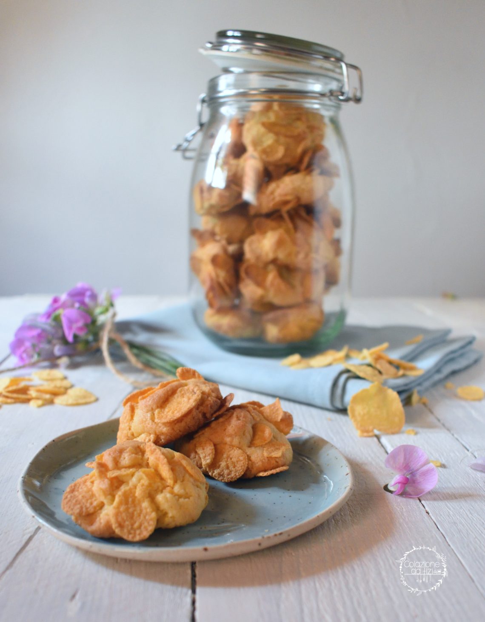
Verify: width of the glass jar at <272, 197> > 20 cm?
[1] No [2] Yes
1
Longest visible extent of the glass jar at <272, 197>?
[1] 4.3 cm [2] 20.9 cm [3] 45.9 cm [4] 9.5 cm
2
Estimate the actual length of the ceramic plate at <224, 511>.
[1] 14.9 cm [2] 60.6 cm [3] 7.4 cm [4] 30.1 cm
1
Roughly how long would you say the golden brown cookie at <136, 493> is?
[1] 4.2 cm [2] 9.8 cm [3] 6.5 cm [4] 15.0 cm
3
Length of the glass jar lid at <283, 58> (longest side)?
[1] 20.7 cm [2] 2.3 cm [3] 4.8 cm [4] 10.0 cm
4
